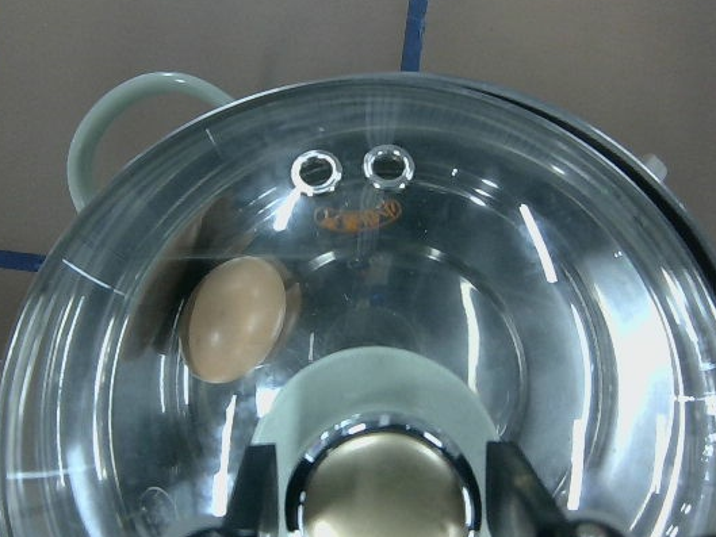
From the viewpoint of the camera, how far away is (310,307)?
28.5cm

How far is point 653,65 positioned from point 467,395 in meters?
0.254

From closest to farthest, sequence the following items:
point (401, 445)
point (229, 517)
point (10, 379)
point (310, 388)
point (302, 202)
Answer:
1. point (229, 517)
2. point (401, 445)
3. point (310, 388)
4. point (10, 379)
5. point (302, 202)

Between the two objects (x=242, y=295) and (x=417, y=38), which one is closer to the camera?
(x=242, y=295)

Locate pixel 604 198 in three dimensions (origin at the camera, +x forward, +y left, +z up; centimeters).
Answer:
(21.9, -8.4, 2.4)

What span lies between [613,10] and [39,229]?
33.6 cm

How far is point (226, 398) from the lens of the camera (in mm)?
271

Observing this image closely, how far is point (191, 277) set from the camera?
0.253 meters

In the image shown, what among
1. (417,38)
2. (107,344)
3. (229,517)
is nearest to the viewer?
(229,517)

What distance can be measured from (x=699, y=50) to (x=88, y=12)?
0.334 metres

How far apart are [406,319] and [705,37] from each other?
225mm

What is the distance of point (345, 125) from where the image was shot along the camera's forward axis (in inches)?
8.62

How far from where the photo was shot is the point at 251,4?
1.124ft

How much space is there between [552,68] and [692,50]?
74 millimetres

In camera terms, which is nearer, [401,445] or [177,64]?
[401,445]

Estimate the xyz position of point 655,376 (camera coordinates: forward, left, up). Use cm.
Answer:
(23.2, -10.7, -3.9)

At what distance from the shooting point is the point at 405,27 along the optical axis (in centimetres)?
34.1

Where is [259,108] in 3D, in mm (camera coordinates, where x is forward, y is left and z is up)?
(209, 33, 54)

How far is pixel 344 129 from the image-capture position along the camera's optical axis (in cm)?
22.1

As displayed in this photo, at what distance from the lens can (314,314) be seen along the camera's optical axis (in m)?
0.286

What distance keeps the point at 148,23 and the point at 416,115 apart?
20.6 cm

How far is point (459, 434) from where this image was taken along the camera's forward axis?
0.527 ft
